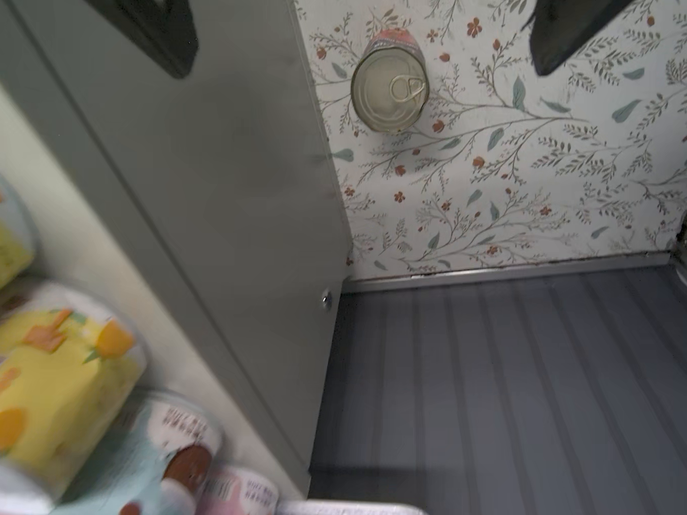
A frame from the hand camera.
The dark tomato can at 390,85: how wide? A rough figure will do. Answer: approximately 3 inches
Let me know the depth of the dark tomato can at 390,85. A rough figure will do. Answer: approximately 13 inches
